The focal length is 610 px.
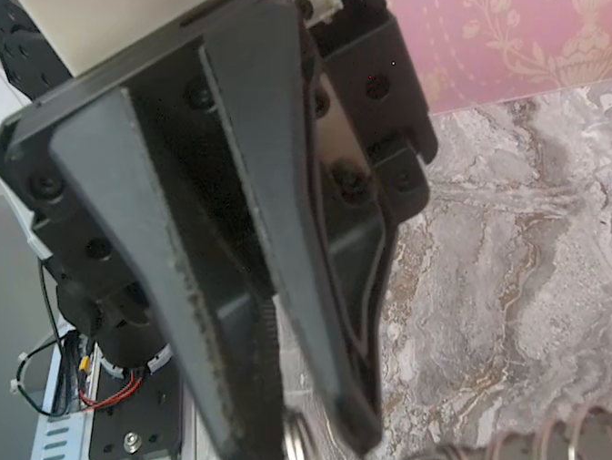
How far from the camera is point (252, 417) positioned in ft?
0.328

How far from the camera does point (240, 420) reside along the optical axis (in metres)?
0.095

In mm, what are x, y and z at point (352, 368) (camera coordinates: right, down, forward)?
(7, 20, 95)

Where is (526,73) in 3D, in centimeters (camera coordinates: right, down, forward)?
(29.6, -19.6, 80.0)

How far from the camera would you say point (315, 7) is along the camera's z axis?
0.151 meters

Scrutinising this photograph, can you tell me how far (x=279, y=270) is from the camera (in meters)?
0.101

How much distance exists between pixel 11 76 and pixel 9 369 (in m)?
0.362

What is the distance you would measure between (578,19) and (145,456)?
68.3 cm

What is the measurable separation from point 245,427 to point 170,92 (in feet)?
0.242

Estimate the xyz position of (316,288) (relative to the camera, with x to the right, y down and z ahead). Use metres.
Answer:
(0.002, 0.008, 0.097)

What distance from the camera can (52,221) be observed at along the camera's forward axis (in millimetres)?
154

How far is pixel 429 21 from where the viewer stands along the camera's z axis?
2.410ft

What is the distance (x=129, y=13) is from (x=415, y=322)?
43.8 cm

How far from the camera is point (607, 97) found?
0.719 m

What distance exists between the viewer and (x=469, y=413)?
47.4 cm

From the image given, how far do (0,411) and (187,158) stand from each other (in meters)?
0.474

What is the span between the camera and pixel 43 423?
1.701ft
